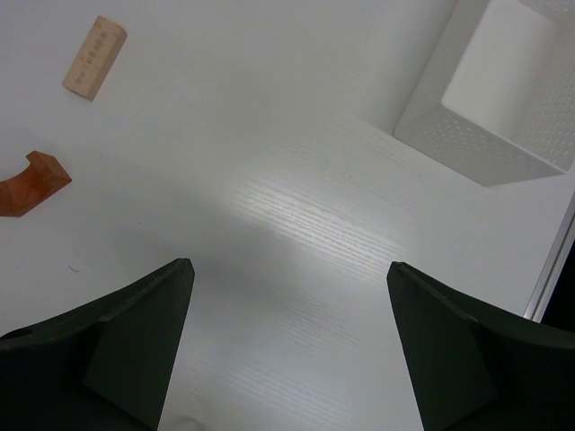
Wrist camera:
Does a band rising from the image's bottom edge touch the tan rectangle before it touches the reddish-brown arch?
Answer: No
If pixel rows were numbered from the bottom of the photo upward, which of the reddish-brown arch or the tan rectangle would sit on a higher-numbered row?
Answer: The tan rectangle
In the camera image, which side of the reddish-brown arch, left or right, is the one farther from the gripper?
Answer: Left
